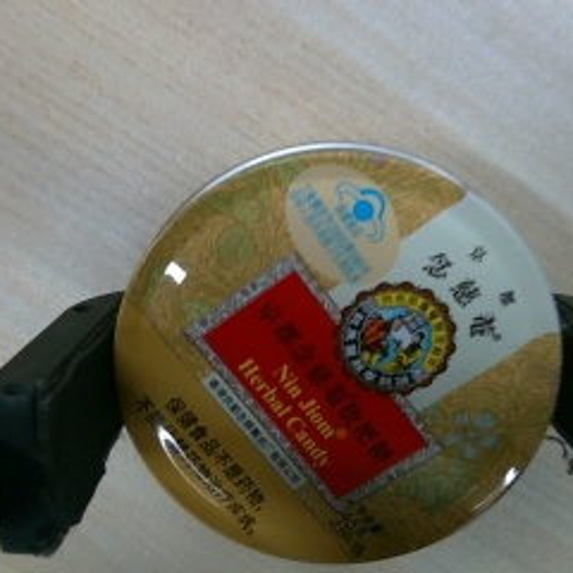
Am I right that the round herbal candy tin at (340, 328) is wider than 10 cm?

Nope.

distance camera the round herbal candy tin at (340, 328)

6.8 cm.

